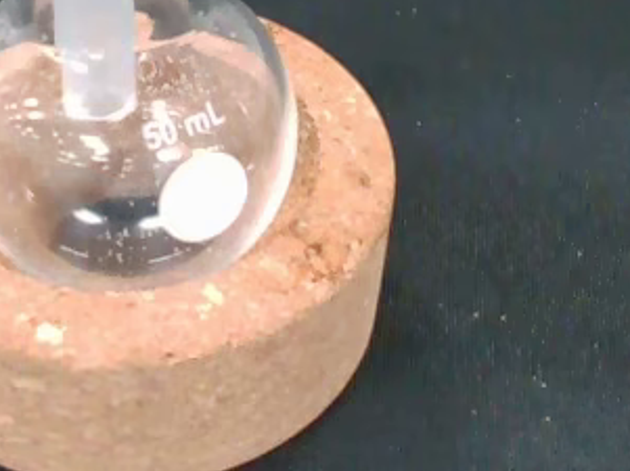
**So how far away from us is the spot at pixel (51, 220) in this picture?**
I'd estimate 0.168 metres.

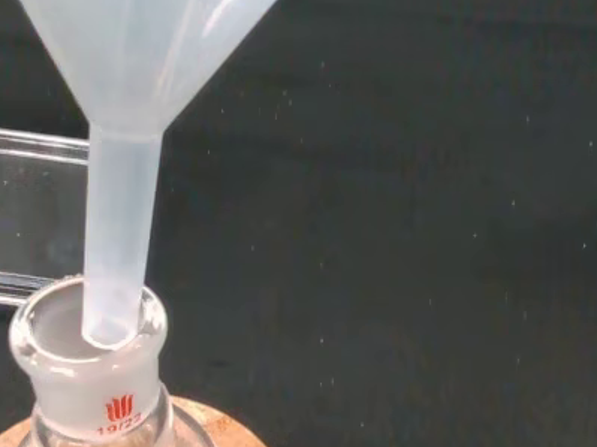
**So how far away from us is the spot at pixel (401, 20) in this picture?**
I'd estimate 0.548 metres.

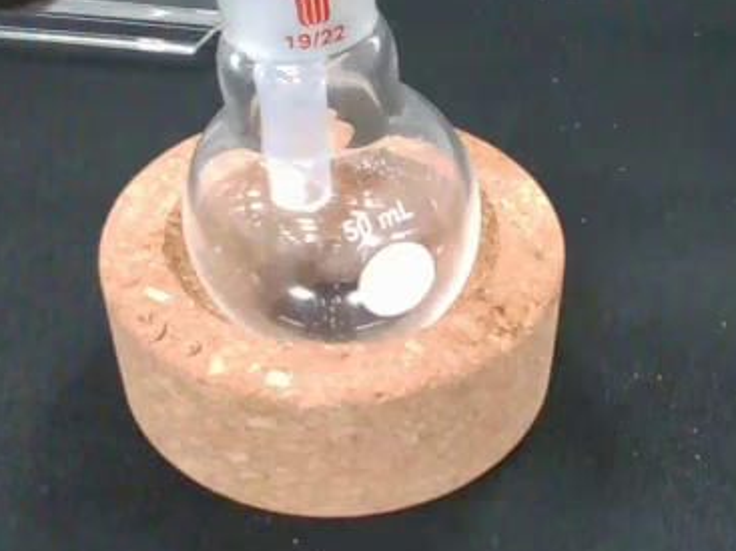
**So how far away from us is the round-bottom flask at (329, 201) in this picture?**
I'd estimate 0.189 metres.

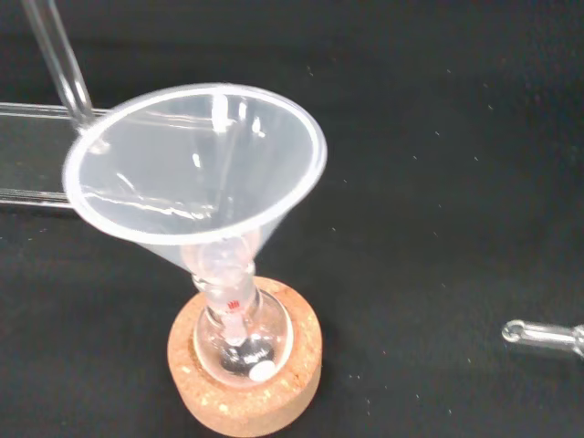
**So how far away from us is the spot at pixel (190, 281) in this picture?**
I'd estimate 0.345 metres.

